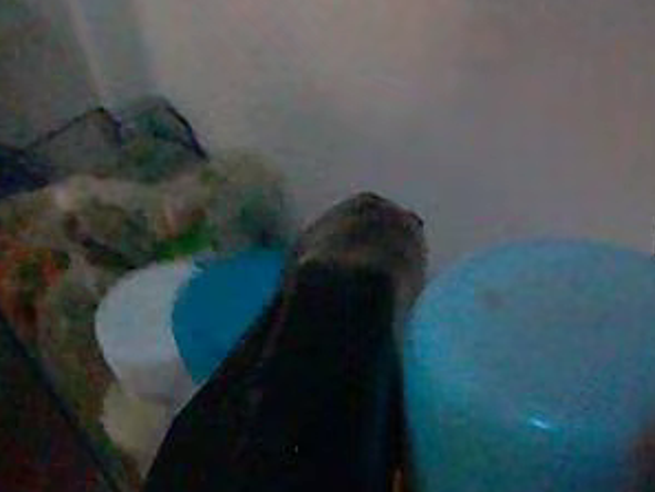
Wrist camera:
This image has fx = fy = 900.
> what is distance of the blue cap near (576, 413) to the camera
6.1 cm
> Given the surface at (539, 437) and the surface at (369, 223), return the one closer to the camera.
The surface at (539, 437)
> The surface at (539, 437) and the blue cap near (576, 413): distance?
0.3 cm
> Let me know the depth of the surface at (466, 287).
7.3 cm
> Give me the depth of the surface at (627, 490).
6.1 cm
